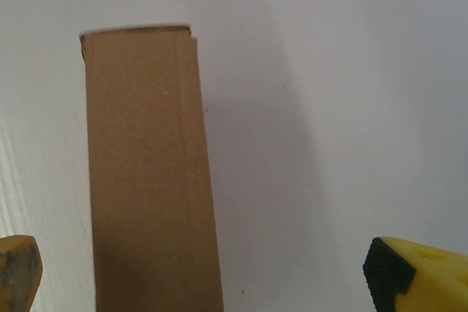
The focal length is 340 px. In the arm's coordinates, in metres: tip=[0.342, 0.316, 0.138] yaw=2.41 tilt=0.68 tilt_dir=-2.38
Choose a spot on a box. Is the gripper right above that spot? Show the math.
Box: pixel (150, 180)
Where the gripper would land: (202, 253)
Gap right in the picture ≈ -0.016 m
Gap up in the picture ≈ 0.022 m
Picture right, in the arm's axes = (cos(yaw), sin(yaw)) = (cos(2.41), sin(2.41)) = (-0.744, 0.668)
Picture up, in the arm's axes = (-sin(yaw), cos(yaw)) = (-0.668, -0.744)
Move = gap right × picture right + gap up × picture up = -0.016 × (-0.744, 0.668) + 0.022 × (-0.668, -0.744) = (-0.003, -0.027) m
New position = tip + move = (0.342, 0.316) + (-0.003, -0.027) = (0.339, 0.289) m
Length of the move = √((-0.003)² + (-0.027)²) = 0.027 m
Lined up (within 0.02 m)? 0.027 ≥ 0.02, so no
